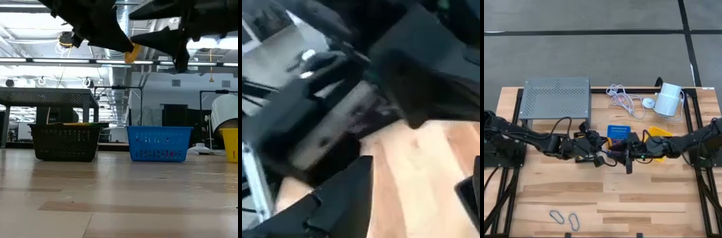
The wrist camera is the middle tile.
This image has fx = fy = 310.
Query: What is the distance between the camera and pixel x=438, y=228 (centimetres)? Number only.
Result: 34.1
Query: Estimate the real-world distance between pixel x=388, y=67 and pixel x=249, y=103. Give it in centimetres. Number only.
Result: 52.8
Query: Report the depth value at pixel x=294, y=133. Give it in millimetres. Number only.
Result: 126
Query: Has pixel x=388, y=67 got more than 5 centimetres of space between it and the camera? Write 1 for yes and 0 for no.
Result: 1
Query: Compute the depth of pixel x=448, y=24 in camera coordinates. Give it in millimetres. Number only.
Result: 130
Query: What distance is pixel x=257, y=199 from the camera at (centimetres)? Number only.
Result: 55.7
